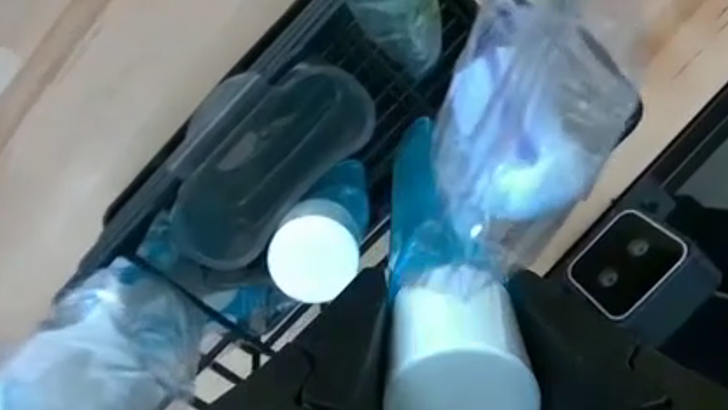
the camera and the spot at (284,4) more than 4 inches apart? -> Yes.
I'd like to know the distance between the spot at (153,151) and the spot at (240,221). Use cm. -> 9.8 centimeters.
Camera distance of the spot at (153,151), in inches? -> 8.9 inches.
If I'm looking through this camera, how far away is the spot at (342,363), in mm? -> 68 millimeters.
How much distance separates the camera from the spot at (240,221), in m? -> 0.147 meters.
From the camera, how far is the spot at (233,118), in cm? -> 13.7 centimeters.
